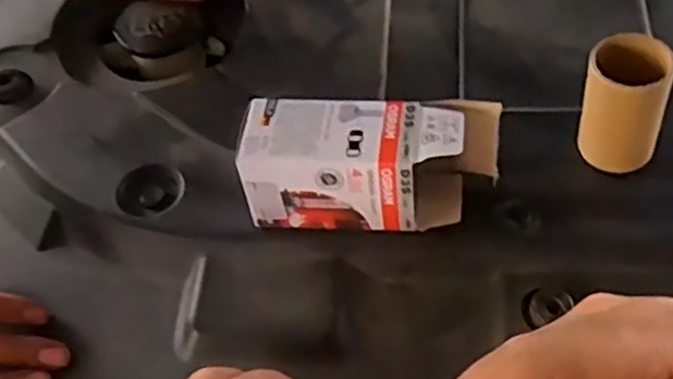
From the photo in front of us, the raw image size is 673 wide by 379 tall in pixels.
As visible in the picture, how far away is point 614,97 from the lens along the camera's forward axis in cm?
37.4

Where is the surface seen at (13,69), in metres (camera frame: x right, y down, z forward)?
(-0.210, -0.078, 0.504)

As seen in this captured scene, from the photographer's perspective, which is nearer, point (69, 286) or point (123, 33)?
point (69, 286)

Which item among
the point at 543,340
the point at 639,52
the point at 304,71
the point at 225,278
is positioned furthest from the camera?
the point at 304,71

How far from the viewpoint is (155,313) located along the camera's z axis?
0.416 metres

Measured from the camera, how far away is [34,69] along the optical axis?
50.7cm

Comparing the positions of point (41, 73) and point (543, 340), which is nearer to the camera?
point (543, 340)

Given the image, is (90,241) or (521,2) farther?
(521,2)

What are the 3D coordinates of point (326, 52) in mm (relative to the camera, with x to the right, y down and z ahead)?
(-6, -91, 498)

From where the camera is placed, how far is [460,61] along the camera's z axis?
48.2 centimetres

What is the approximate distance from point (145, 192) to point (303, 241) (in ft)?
0.330

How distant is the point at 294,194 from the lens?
1.266ft

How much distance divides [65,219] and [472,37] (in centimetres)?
28.1

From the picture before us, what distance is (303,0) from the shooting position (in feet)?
1.713

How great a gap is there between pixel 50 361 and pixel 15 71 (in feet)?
0.670

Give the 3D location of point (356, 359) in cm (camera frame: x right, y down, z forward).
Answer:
(1.1, 9.0, 38.8)

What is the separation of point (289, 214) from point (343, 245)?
3.5 centimetres

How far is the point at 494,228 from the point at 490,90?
108mm

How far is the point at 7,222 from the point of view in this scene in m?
0.464

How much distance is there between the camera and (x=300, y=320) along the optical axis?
397 millimetres

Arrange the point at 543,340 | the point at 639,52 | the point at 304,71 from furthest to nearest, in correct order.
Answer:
1. the point at 304,71
2. the point at 639,52
3. the point at 543,340

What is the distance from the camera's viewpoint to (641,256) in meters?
0.384
